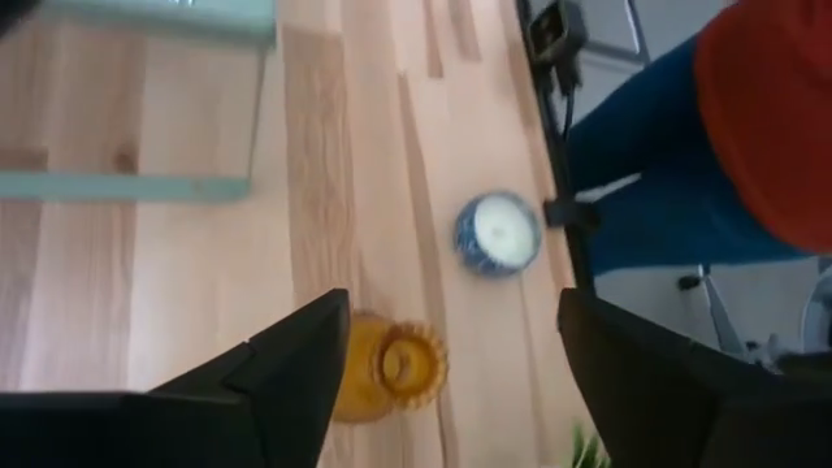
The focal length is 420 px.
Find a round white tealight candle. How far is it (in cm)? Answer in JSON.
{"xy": [503, 226], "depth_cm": 33.5}
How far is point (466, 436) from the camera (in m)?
0.304
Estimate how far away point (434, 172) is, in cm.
36.8
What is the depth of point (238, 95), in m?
0.316
